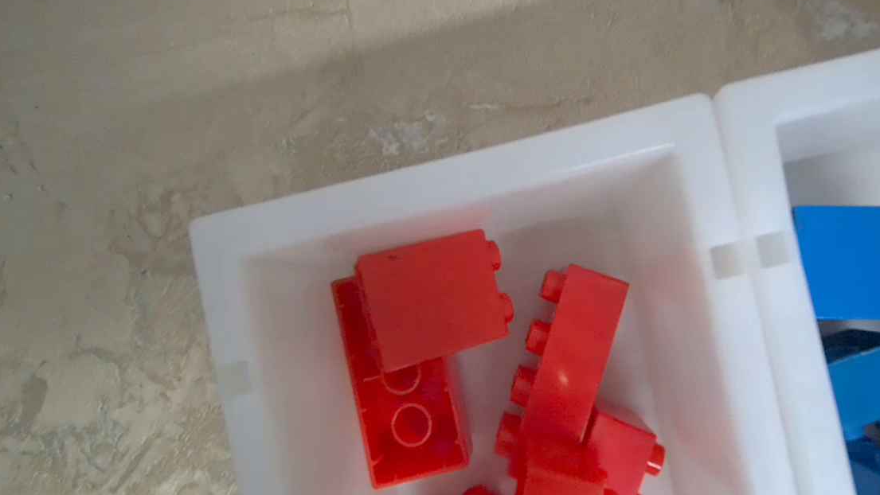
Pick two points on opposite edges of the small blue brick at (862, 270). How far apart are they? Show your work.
Physical size ≈ 3.1 cm
Edge pixels: (862, 207), (862, 319)
Size in pixels = 319 - 207 = 112 px
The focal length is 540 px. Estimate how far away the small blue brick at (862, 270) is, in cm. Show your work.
Depth = focal length * physical size / size in pixels = 540 * 3.1 / 112 = 14.9 cm
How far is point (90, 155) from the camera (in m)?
0.198
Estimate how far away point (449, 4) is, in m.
0.194
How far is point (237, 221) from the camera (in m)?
0.118
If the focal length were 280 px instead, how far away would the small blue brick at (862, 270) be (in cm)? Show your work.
Depth = focal length * physical size / size in pixels = 280 * 3.1 / 112 = 7.8 cm
